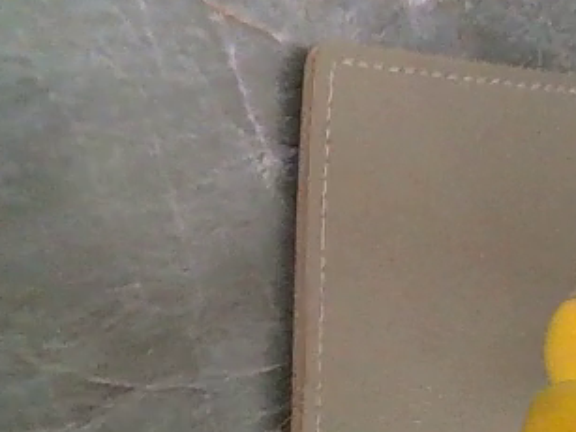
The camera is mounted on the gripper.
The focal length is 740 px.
1. Depth estimate for pixel 554,310, please. Use centimeters. Digits only.
14.9
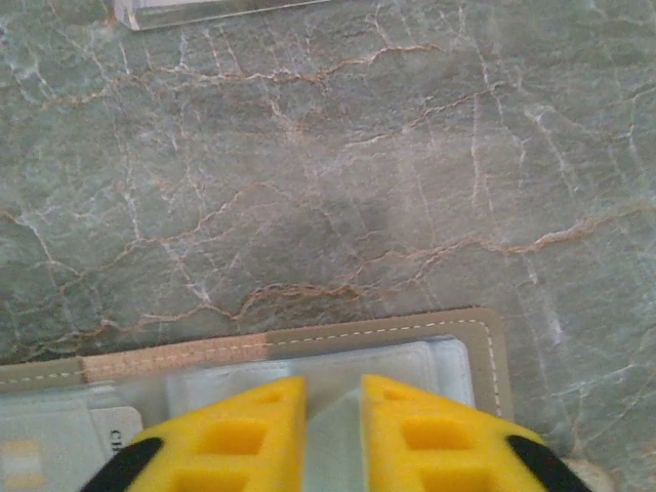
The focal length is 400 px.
2. Depth estimate for pixel 568,477, please. Use centimeters. Digits only.
5.4
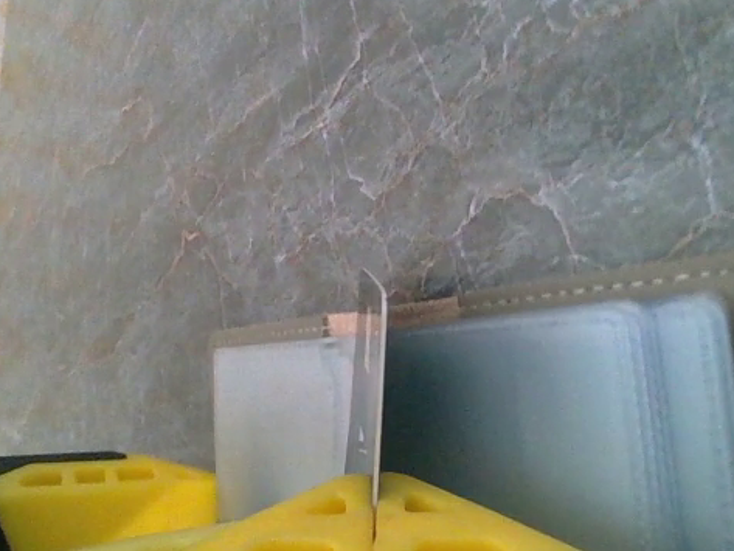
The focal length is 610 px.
3. Depth estimate for pixel 67,548, please. Use centimeters. Digits only.
15.5
